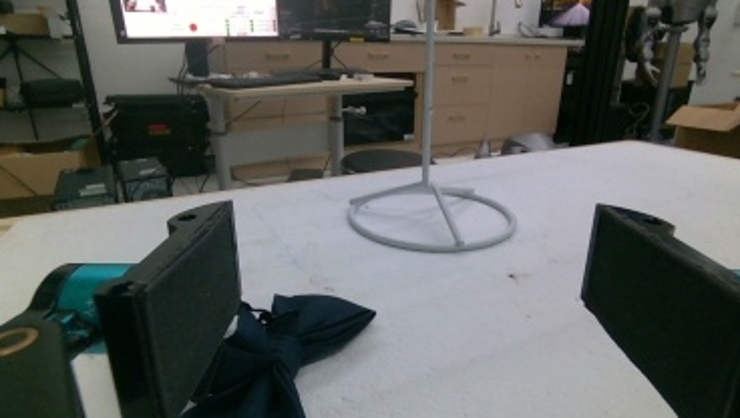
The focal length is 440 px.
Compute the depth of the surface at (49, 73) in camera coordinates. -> About 255.0 centimetres
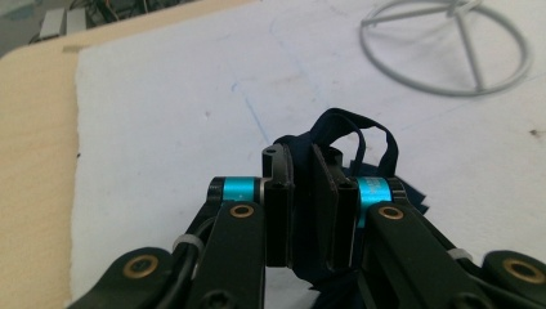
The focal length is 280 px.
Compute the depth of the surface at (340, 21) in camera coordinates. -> About 27.2 centimetres
